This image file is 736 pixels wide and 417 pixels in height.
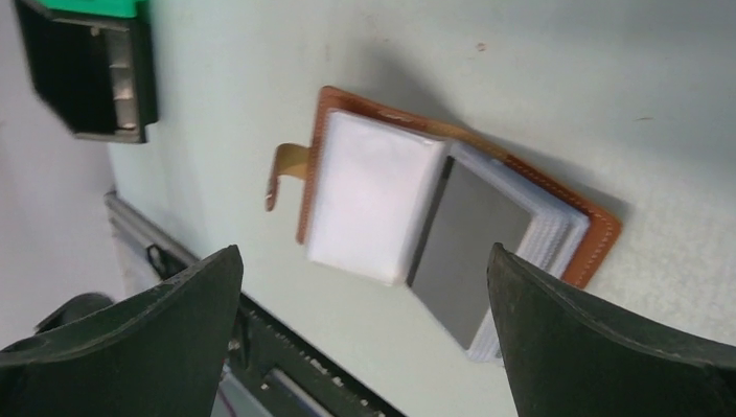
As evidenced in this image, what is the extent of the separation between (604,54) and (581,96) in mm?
17

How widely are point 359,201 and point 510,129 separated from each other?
0.09 metres

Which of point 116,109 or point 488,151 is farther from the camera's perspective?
point 116,109

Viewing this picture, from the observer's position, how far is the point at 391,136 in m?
0.22

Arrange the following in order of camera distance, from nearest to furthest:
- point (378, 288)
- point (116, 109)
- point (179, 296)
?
1. point (179, 296)
2. point (378, 288)
3. point (116, 109)

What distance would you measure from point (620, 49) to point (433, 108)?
0.291ft

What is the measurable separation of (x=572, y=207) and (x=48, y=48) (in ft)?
1.80

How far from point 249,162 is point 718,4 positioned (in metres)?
0.31

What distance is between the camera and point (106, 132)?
44.7 centimetres

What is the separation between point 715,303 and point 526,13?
0.13 meters

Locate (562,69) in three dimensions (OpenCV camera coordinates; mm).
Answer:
(78, -56, 180)

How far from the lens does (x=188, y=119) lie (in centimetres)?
43.0

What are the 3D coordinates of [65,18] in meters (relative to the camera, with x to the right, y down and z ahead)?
(-0.263, -0.166, 0.388)

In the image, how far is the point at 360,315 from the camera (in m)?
0.32

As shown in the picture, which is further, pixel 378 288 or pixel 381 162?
pixel 378 288

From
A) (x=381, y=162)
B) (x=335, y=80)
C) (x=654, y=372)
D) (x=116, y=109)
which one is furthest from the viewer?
(x=116, y=109)

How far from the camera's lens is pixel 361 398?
0.35m

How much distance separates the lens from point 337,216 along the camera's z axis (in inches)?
9.83

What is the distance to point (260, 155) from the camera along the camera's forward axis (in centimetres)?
35.8

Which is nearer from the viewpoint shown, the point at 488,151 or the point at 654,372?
the point at 654,372

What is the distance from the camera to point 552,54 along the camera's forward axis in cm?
18.1

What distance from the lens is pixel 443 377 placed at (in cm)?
28.0

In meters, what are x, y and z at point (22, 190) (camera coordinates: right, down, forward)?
(-0.486, -0.025, 0.628)
